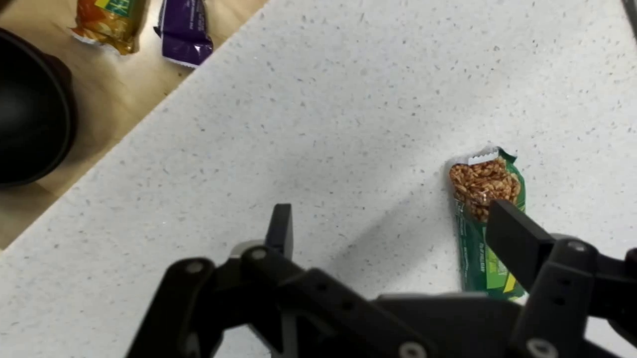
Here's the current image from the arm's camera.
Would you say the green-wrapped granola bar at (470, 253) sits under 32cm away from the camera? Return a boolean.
True
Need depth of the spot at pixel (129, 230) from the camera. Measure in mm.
215mm
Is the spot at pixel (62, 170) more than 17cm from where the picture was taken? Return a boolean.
True
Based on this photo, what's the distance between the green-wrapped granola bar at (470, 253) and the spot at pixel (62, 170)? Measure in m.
0.363m
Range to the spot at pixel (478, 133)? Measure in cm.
23.3cm
